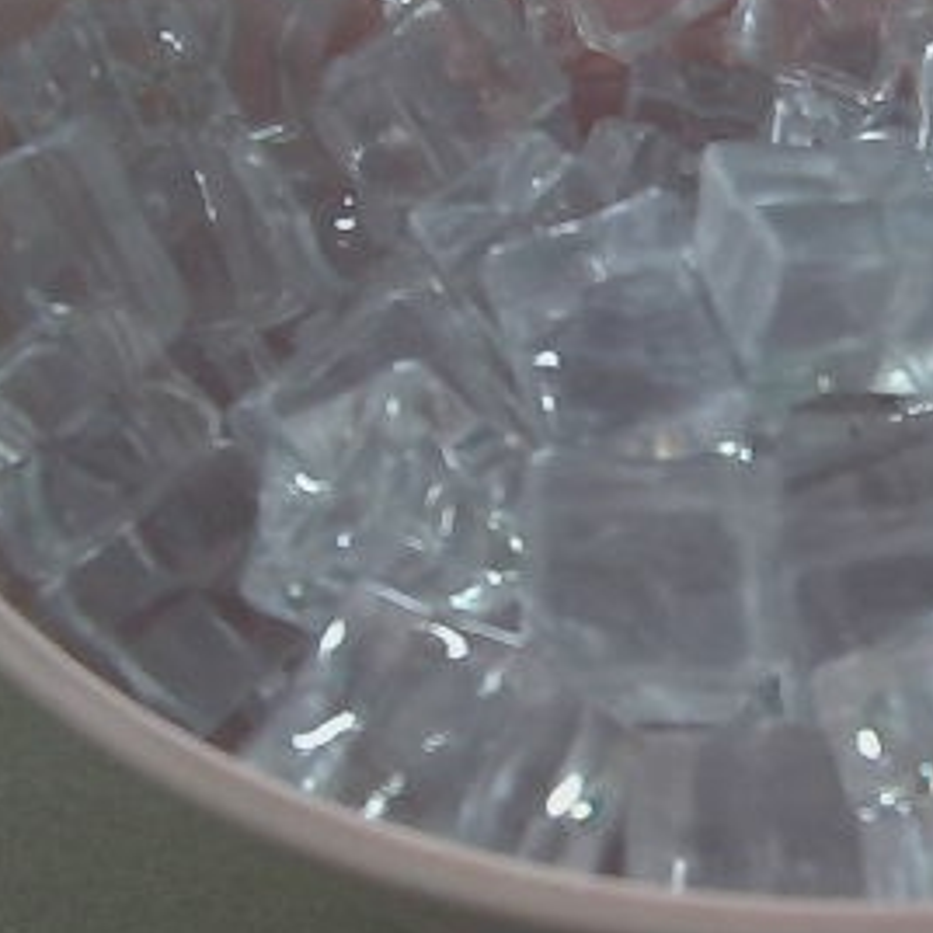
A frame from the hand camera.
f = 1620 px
1. Measure the width of the ice near (656, 617) from the image.
2.1 cm
